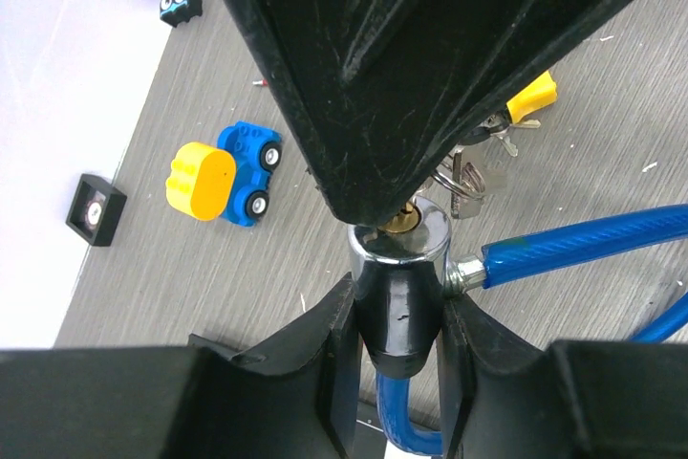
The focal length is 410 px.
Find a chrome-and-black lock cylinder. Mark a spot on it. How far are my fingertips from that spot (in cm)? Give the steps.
Where the fingertips would meet: pixel (396, 281), depth ≈ 14.9 cm
Chrome-and-black lock cylinder: pixel (400, 252), depth ≈ 9.5 cm
Forward = object depth − fingertip depth = 9.5 − 14.9 = -5.4 cm
Right of the fingertips ≈ 0.2 cm
Down from the fingertips ≈ -1.3 cm
Total distance = √(forward² + right² + down²) = √((-5.4)² + 0.2² + (-1.3)²) = 5.6 cm
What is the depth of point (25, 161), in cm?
45.5
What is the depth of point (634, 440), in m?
0.030
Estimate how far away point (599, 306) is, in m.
0.277
